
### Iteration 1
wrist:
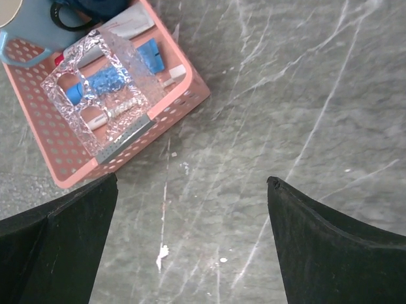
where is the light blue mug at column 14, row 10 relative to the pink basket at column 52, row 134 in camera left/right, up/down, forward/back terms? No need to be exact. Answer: 4 centimeters to the left / 16 centimeters up / 1 centimeter back
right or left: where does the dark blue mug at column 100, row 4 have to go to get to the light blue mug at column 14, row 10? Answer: left
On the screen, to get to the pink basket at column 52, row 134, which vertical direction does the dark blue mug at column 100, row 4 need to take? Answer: down

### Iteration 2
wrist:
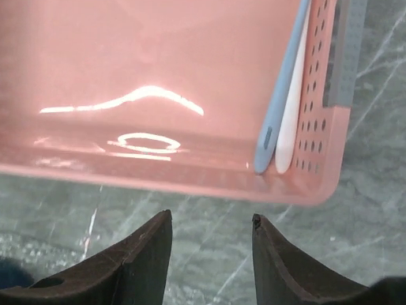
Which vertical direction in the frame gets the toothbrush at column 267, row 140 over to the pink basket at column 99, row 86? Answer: up
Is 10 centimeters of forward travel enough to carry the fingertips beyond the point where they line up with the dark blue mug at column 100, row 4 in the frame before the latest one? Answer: no
